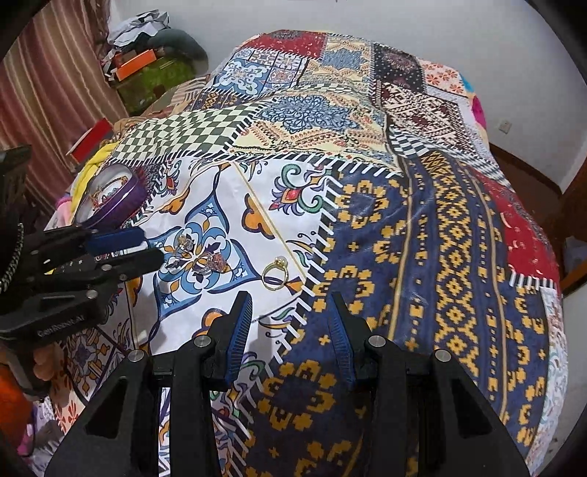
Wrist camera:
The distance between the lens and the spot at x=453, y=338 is 3.2 inches.
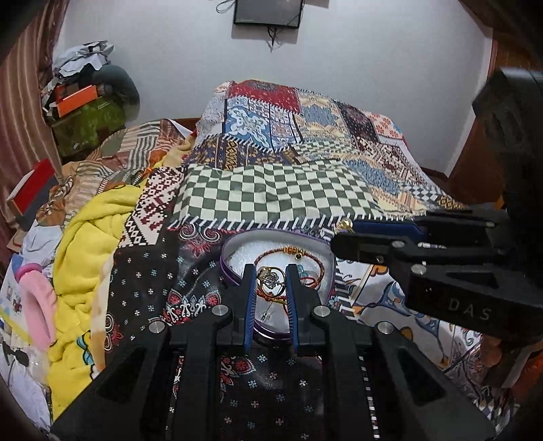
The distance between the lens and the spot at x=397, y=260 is 3.4 inches.
